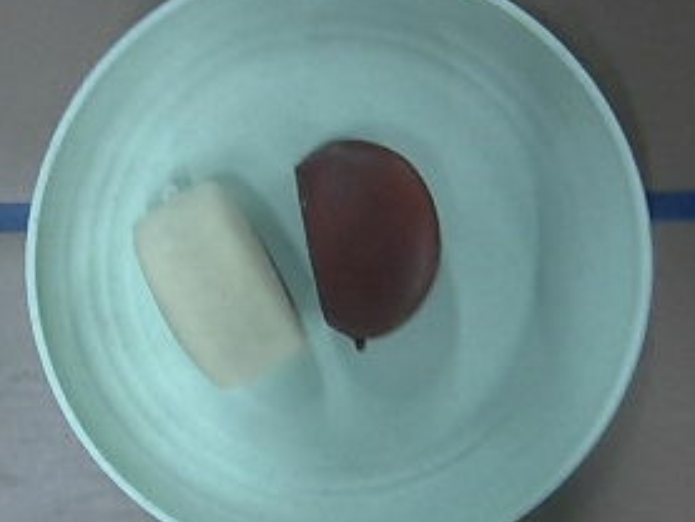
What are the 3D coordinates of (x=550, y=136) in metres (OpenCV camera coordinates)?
(0.063, -0.038, 0.370)

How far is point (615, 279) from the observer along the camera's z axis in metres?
0.37

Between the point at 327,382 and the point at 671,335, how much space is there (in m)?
0.11

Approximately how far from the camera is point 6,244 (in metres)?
0.37

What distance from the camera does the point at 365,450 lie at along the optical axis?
0.39 m

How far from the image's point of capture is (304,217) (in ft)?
1.20

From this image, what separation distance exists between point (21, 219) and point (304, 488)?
129 mm

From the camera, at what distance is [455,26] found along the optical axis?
36.2 centimetres

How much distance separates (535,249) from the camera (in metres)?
0.38

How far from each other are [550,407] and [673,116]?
0.10 m

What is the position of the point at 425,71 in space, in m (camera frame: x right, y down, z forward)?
(0.024, -0.059, 0.369)

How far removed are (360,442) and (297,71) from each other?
0.403 ft

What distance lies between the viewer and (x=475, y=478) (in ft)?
1.26

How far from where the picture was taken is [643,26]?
0.38 meters

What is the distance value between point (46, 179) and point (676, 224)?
0.659ft

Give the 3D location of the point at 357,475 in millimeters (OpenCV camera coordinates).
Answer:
(3, 72, 386)

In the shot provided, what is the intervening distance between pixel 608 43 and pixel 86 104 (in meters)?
0.17

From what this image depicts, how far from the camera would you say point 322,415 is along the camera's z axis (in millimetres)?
383
